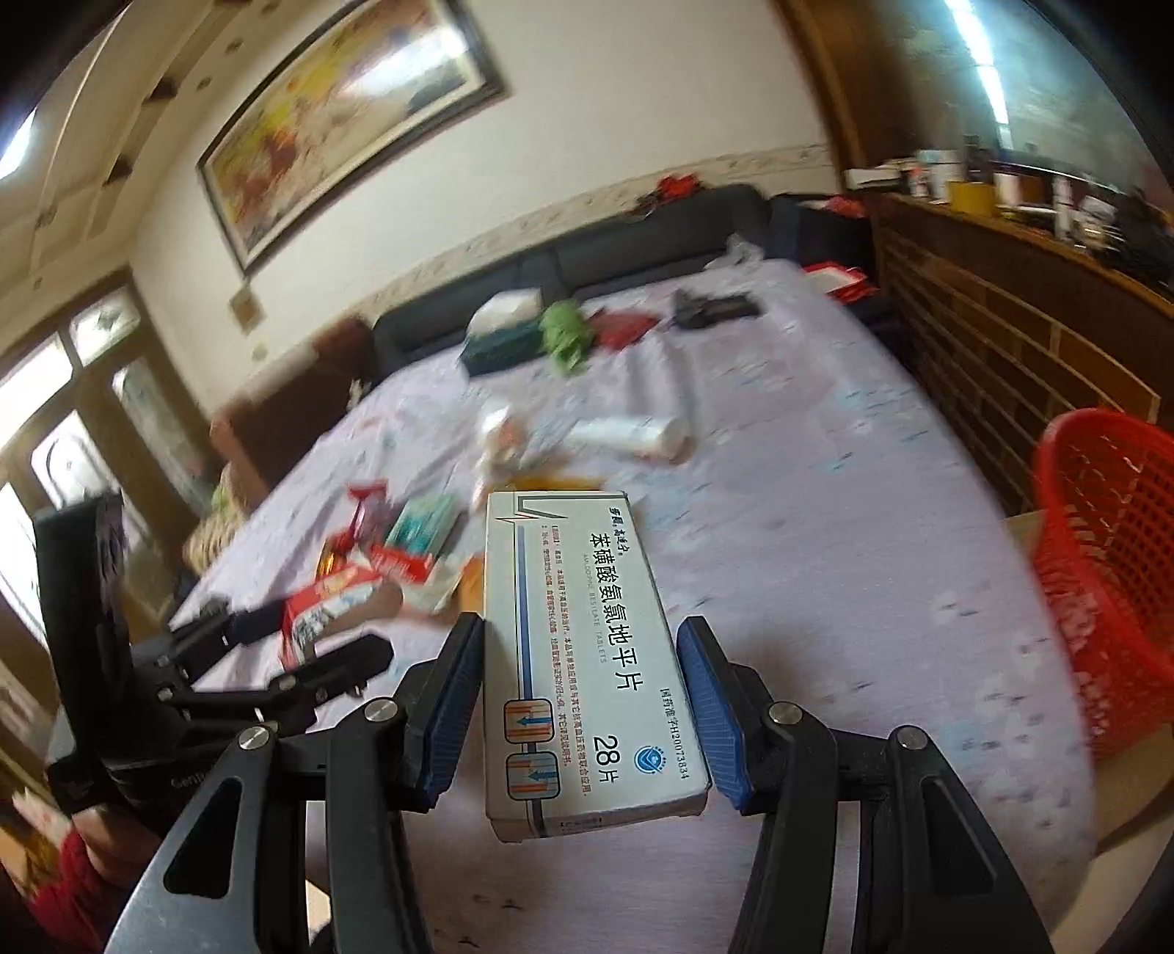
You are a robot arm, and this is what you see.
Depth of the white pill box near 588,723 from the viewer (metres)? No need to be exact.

Depth: 0.09 m.

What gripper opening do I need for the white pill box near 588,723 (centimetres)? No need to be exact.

Looks like 5 cm.

